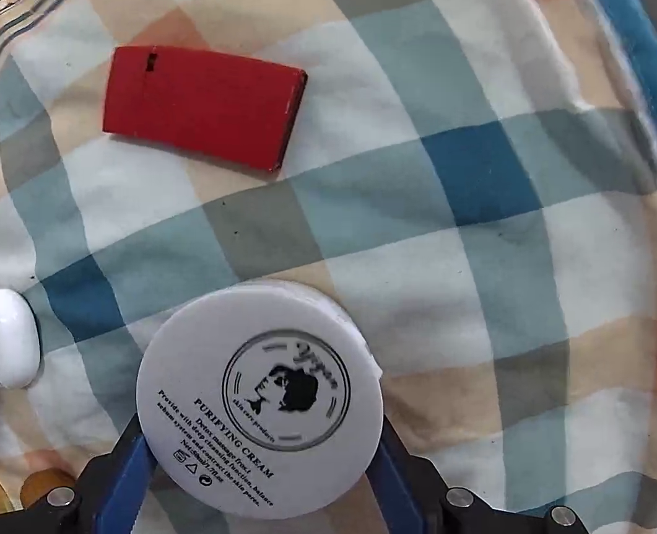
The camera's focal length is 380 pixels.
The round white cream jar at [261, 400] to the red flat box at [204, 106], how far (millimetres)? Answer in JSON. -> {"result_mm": 88}
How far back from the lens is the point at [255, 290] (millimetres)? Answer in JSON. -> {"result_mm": 85}
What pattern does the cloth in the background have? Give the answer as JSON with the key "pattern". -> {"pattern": "plaid"}
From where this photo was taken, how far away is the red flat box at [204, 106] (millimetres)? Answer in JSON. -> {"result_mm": 107}
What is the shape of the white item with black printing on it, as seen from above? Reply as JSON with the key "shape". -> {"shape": "round"}
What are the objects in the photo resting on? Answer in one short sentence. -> They are resting on a piece of fabric.
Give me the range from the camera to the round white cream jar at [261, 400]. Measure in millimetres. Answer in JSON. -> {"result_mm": 85}
